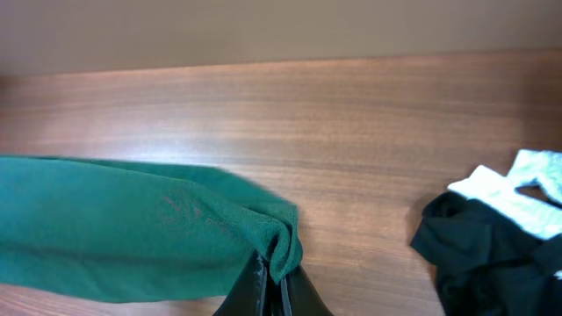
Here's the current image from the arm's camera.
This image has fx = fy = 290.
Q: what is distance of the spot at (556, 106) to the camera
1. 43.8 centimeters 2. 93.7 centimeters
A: 1. 43.8 centimeters
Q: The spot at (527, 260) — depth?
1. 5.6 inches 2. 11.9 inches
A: 2. 11.9 inches
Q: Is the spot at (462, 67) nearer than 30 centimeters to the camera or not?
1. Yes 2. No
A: 2. No
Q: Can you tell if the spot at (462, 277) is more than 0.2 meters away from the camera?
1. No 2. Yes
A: 2. Yes
